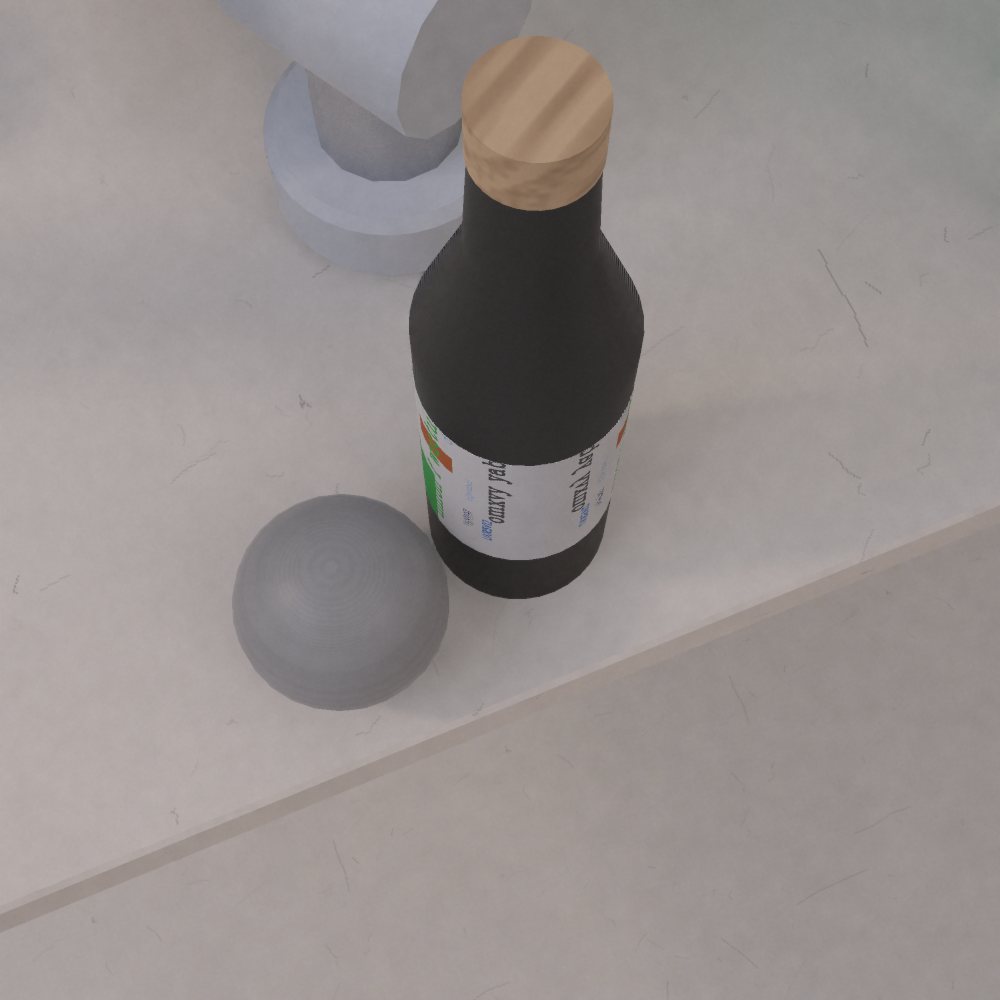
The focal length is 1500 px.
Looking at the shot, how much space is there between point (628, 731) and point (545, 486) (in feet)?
2.889

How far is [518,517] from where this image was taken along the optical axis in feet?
1.406

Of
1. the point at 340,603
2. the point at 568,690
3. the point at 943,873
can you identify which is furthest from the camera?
the point at 943,873

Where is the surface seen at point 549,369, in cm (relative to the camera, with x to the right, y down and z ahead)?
(1.2, -3.1, 35.7)

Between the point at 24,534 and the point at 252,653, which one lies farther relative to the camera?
the point at 24,534

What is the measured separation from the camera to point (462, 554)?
476 millimetres

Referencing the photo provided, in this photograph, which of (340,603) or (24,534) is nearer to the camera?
(340,603)

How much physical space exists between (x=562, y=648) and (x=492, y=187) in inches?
8.75

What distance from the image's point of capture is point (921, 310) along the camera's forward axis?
21.30 inches

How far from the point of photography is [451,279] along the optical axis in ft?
1.156

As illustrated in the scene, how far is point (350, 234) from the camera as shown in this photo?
0.518m

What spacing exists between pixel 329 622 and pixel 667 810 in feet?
2.808

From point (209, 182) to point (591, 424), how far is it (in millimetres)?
242

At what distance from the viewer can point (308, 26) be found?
44.2cm

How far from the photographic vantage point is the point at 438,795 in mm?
1240

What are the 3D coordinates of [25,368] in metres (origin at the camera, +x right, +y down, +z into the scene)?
(-0.167, -0.046, 0.530)

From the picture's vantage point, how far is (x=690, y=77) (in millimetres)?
577

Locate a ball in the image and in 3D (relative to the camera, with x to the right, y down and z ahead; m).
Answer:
[340,602], at (-0.046, 0.029, 0.431)
